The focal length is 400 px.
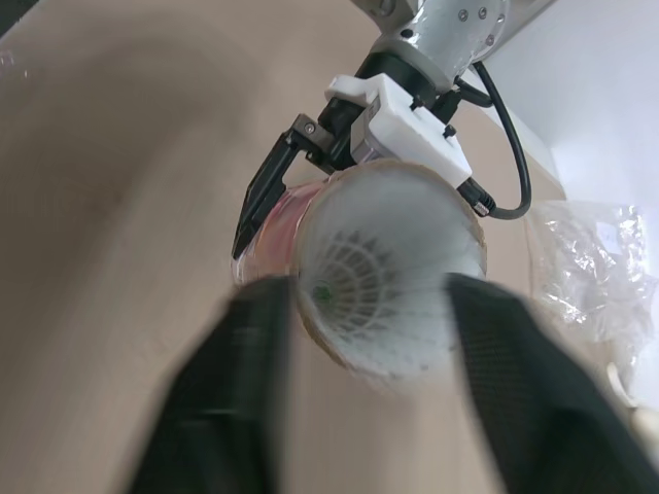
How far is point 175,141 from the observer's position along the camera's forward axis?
25.3 cm

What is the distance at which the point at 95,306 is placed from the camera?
18.7cm

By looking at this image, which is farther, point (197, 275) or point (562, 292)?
point (562, 292)

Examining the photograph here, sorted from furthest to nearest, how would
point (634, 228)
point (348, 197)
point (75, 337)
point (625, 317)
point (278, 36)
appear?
point (634, 228) > point (625, 317) > point (278, 36) > point (75, 337) > point (348, 197)

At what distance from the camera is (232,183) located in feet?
0.880

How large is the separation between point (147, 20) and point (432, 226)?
0.271m

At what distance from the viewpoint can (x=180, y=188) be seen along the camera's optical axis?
0.243 metres

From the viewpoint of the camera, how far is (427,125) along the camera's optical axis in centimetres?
16.3

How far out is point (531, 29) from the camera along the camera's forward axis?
976 millimetres

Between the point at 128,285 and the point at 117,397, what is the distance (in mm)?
54

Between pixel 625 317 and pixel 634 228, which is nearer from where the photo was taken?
pixel 625 317

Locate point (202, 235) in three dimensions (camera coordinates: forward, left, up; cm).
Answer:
(23.9, 7.7, 0.8)

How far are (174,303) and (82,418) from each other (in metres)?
0.066

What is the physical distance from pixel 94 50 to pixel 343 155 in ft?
0.566

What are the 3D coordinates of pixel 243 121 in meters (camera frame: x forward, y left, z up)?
(0.298, 0.066, 0.094)

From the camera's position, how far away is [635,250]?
1.935ft

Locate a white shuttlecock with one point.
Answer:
[376, 273]

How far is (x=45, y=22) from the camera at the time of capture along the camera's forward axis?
23.1 cm
